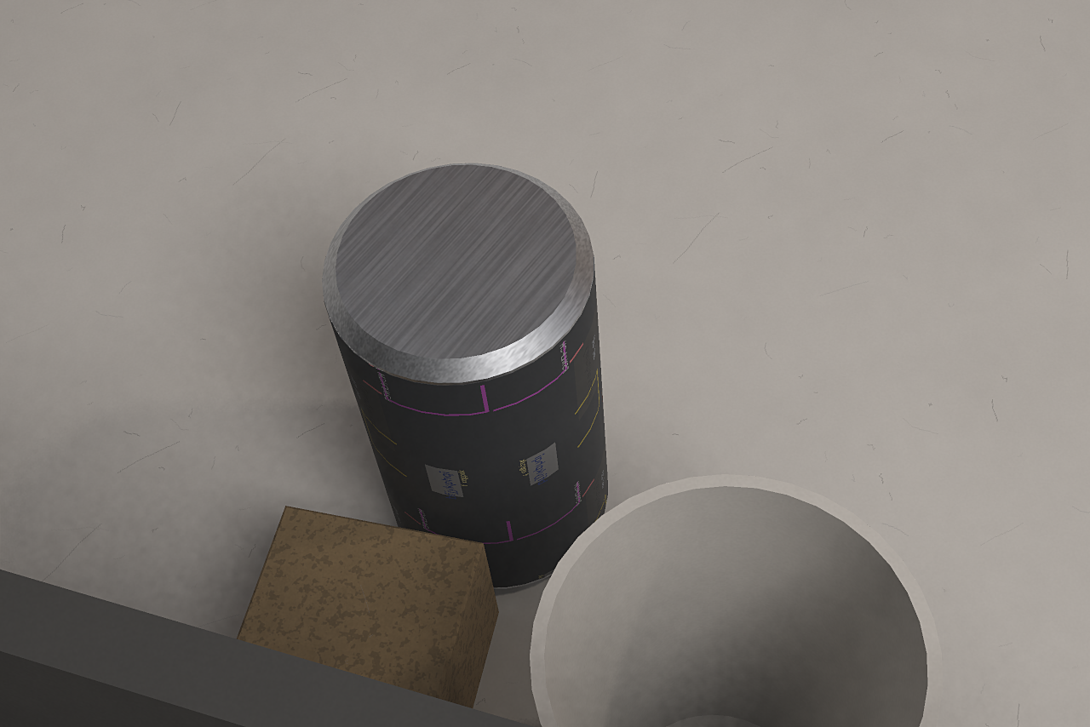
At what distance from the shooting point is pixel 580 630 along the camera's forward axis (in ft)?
1.094

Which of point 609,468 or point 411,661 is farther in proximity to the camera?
point 609,468

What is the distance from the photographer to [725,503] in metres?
0.329

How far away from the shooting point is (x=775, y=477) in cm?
45.3

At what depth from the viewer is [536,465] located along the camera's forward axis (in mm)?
380

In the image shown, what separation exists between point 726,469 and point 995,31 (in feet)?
0.696

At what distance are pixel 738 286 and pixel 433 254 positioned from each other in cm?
16.6

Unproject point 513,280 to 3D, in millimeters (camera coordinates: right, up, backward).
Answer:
(-7, 20, -349)

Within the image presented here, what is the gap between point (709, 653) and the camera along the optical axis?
0.383 m

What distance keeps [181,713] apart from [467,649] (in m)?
0.205

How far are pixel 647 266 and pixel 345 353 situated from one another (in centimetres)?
16.9

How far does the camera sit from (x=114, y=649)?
198 millimetres

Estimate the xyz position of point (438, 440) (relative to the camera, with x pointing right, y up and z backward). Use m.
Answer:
(-0.026, -0.019, -0.363)

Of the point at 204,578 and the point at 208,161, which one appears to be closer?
the point at 204,578

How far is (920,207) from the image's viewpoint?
0.506m

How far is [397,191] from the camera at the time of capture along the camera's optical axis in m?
0.366
